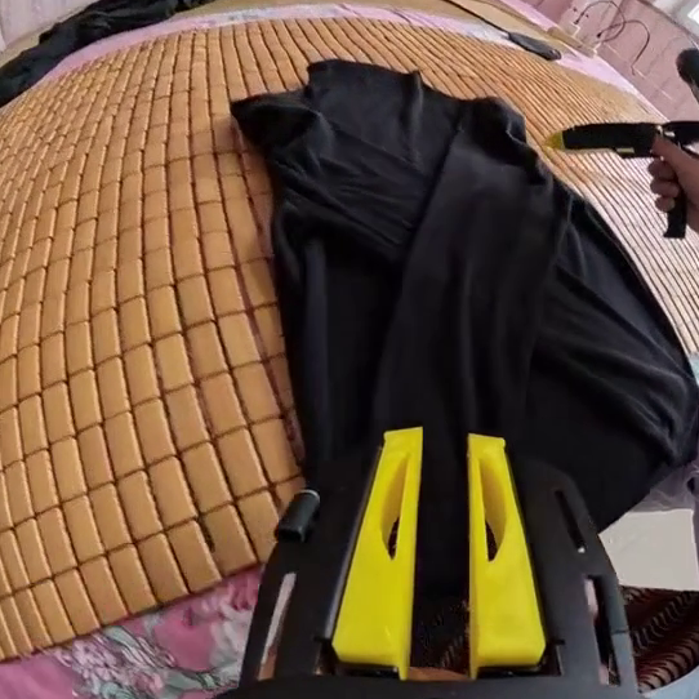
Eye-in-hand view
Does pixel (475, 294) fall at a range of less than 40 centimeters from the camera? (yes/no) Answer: Yes
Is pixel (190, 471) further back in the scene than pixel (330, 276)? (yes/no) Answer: No
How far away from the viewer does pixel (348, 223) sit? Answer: Roughly 26.8 centimeters
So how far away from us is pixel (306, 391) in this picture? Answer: Roughly 22.5 centimeters
